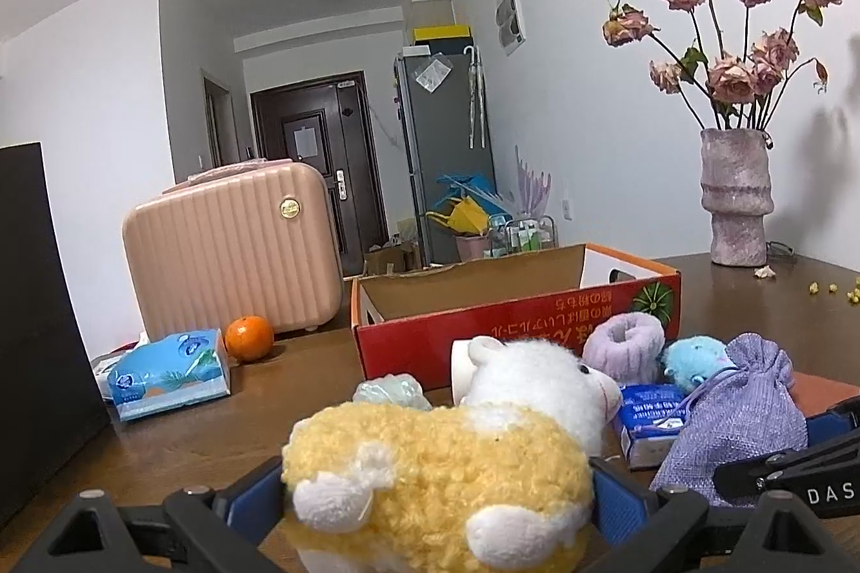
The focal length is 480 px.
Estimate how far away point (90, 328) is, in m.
2.540
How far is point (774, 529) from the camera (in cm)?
7.5
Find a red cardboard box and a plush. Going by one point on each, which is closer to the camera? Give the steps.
Red cardboard box: pixel (571, 308), depth ≈ 42.4 cm
Plush: pixel (471, 497), depth ≈ 11.5 cm
Comparison: 11.5 < 42.4
Closer: plush
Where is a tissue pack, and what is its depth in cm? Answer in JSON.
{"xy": [184, 369], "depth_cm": 45.0}
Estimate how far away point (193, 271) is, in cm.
59.0
